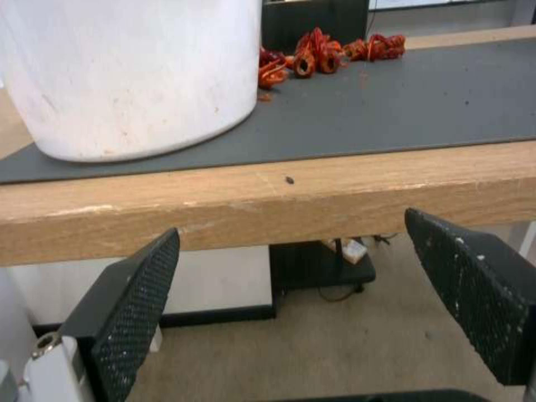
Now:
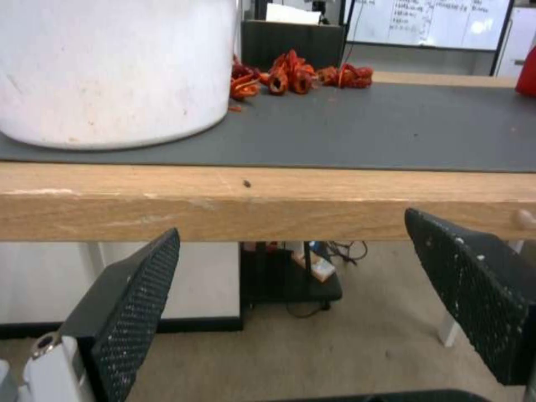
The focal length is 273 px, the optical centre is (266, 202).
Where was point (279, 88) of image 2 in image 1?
[306, 70]
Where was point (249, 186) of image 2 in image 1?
[293, 182]
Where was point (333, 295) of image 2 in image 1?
[366, 277]
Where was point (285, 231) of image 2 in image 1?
[334, 228]
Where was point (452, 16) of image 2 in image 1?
out of view
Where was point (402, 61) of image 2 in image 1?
[429, 23]
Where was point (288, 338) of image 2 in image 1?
[322, 322]
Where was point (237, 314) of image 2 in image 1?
[270, 302]
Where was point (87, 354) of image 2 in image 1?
on the gripper
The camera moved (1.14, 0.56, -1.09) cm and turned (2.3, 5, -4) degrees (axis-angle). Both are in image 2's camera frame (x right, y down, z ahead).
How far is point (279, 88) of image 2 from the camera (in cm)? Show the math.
Same point in image 1: (306, 70)
Lens distortion: small, but non-square pixels can throw off triangulation
Depth by eye: about 37.4 cm
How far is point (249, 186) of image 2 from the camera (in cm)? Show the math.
Same point in image 1: (293, 182)
Lens distortion: small
With the camera's turn undone = (293, 182) rotated by (-2.3, -5, 4) degrees = (270, 194)
Parallax in x = 270 - 249 = 21 px
Pixels from centre = 270 - 266 = 4 px
Depth = (focal length * move right - pixels from centre * move ahead) / parallax = (273 * 1.14 - 4 * (-1.09)) / 21 = (311.22 - (-4.36)) / 21 = 315.58 / 21 = 15.0 cm
